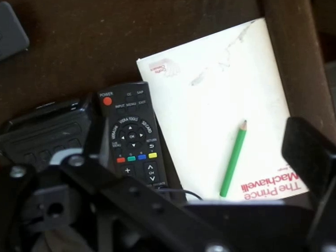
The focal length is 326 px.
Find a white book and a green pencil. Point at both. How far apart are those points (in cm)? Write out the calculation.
White book: pixel (210, 88), depth ≈ 31.7 cm
Green pencil: pixel (233, 159), depth ≈ 32.8 cm
Difference in the image plane ≈ 7.6 cm
Depth difference = 32.8 - 31.7 = 1.1 cm
Straight-line distance = sqrt(difference in the image plane^2 + depth difference^2) = sqrt(7.6^2 + 1.1^2) = 7.7 cm
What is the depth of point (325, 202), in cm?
8.8
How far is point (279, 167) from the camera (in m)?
0.329
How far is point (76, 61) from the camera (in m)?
0.324
